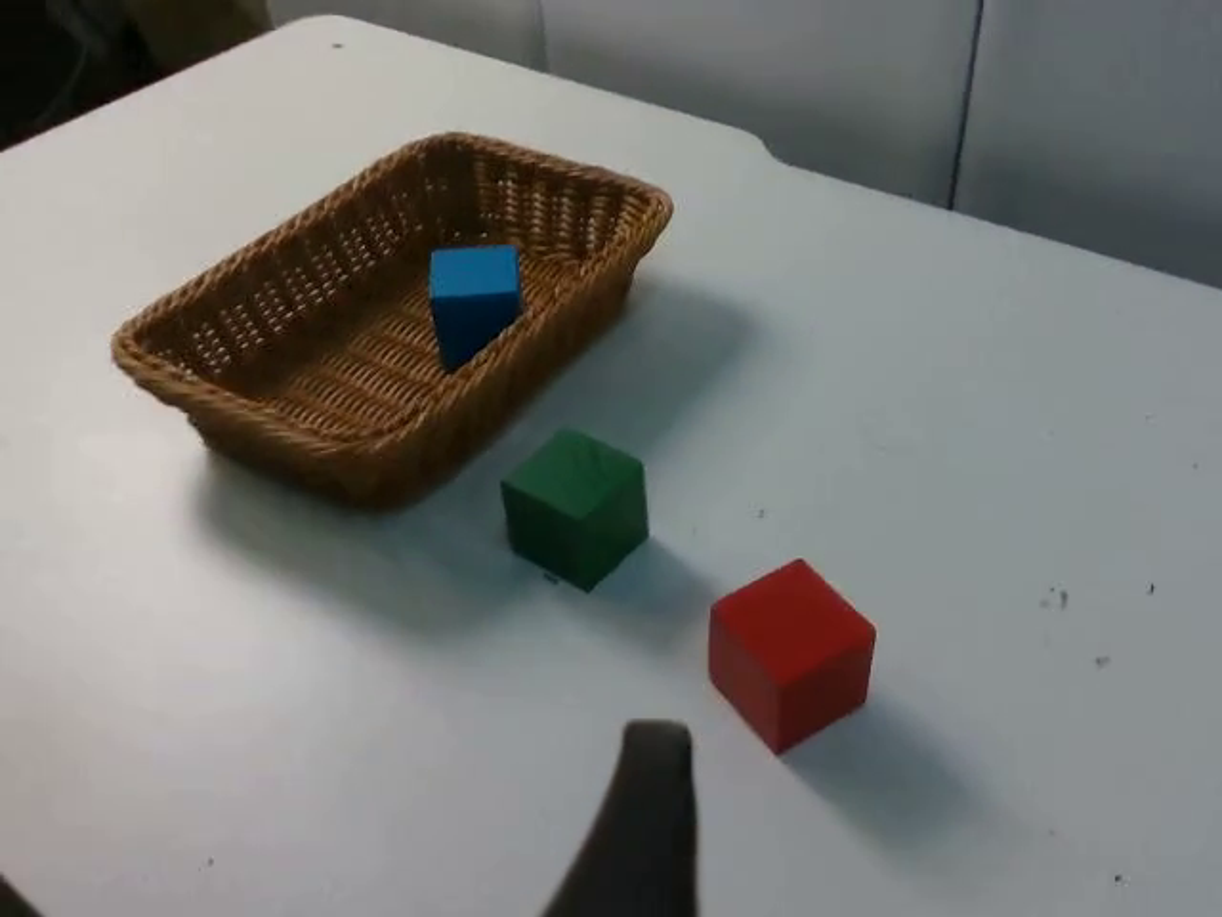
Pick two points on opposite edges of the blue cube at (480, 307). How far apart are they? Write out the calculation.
True size ~ 4.8 cm
Edges: (432, 311), (520, 305)
Apparent size = sqrt((520 - 432)**2 + (311 - 305)**2) = 88 px
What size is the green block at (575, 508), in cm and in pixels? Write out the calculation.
True size ~ 7.2 cm
Edges: (524, 557), (630, 457)
Apparent size = sqrt((630 - 524)**2 + (557 - 457)**2) = 146 px
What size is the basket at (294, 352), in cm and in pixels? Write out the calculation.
True size ~ 29.5 cm
Edges: (212, 446), (635, 179)
Apparent size = sqrt((635 - 212)**2 + (446 - 179)**2) = 500 px
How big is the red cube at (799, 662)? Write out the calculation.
True size ~ 6.9 cm
Edges: (738, 591), (844, 714)
Apparent size = sqrt((844 - 738)**2 + (714 - 591)**2) = 162 px
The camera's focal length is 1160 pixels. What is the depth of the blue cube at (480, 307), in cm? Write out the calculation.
Depth = focal length * true size / apparent size = 1160 * 4.8 / 88 = 63.3 cm
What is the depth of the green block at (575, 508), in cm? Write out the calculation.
Depth = focal length * true size / apparent size = 1160 * 7.2 / 146 = 57.2 cm
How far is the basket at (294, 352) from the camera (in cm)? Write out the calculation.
Depth = focal length * true size / apparent size = 1160 * 29.5 / 500 = 68.4 cm
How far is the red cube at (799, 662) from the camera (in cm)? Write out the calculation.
Depth = focal length * true size / apparent size = 1160 * 6.9 / 162 = 49.4 cm
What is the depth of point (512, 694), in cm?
51.2
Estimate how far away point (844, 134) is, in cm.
89.4
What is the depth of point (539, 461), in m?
0.550
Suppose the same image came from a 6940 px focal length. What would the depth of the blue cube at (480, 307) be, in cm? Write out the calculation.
Depth = focal length * true size / apparent size = 6940 * 4.8 / 88 = 378.5 cm
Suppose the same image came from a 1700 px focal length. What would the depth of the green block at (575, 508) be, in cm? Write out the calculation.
Depth = focal length * true size / apparent size = 1700 * 7.2 / 146 = 83.8 cm
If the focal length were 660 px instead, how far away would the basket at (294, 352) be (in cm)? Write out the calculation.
Depth = focal length * true size / apparent size = 660 * 29.5 / 500 = 38.9 cm
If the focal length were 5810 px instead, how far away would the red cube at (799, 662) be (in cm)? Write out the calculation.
Depth = focal length * true size / apparent size = 5810 * 6.9 / 162 = 247.5 cm
